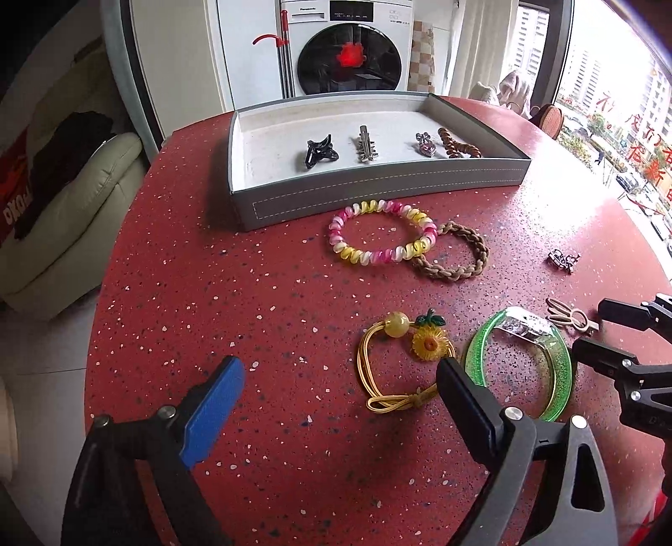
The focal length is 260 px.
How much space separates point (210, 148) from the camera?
0.894 feet

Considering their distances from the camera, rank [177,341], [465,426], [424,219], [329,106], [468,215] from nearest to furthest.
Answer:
[465,426] < [177,341] < [424,219] < [468,215] < [329,106]

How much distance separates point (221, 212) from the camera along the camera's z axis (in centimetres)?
19.6

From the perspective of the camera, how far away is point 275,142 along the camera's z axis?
257mm

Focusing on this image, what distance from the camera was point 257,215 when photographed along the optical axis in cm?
17.0

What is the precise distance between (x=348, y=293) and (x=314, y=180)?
0.078 m

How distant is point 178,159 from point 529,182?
1.458ft

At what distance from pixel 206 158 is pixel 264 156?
0.281 feet

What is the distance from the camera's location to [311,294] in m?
0.151

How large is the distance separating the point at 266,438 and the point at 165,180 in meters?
0.296

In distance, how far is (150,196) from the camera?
223mm

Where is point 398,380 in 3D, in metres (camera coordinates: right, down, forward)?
(0.030, 0.047, 0.122)

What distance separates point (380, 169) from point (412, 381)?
138 mm

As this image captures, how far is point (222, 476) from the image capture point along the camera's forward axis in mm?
95

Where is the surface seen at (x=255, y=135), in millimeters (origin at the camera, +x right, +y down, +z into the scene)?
(-104, -189, 273)

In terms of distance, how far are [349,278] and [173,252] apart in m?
0.141

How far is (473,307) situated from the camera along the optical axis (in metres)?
0.144

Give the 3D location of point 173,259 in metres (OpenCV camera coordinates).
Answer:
(-0.128, -0.021, 0.171)

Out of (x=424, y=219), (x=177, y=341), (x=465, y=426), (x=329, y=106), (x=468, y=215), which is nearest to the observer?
(x=465, y=426)

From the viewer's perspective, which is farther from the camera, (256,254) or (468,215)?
(468,215)

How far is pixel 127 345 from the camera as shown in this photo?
133 millimetres

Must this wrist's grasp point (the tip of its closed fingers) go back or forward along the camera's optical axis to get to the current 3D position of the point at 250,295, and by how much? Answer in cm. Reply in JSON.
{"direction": "forward", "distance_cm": 2.1}

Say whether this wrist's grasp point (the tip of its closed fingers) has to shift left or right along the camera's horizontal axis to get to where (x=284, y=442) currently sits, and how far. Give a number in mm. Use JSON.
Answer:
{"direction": "left", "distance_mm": 26}

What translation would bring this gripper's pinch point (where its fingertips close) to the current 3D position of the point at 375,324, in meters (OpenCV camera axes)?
(0.020, -0.015, 0.009)

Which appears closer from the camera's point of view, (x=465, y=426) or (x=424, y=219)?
(x=465, y=426)

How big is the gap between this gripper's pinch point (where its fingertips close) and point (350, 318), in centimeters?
2.2

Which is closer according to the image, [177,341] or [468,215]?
[177,341]
